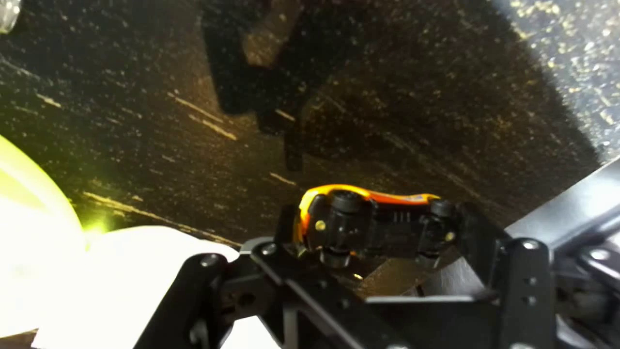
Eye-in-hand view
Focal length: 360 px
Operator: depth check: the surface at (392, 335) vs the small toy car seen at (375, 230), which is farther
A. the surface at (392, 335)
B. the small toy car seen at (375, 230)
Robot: B.
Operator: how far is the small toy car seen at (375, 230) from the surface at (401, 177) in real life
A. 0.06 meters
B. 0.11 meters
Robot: A.
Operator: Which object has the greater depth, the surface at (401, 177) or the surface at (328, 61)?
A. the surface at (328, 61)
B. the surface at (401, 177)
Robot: B.
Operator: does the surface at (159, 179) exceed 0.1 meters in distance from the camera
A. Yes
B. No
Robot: A.
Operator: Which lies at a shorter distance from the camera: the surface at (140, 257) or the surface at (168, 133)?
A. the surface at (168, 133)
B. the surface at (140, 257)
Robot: A.
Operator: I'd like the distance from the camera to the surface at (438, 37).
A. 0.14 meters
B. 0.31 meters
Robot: A.
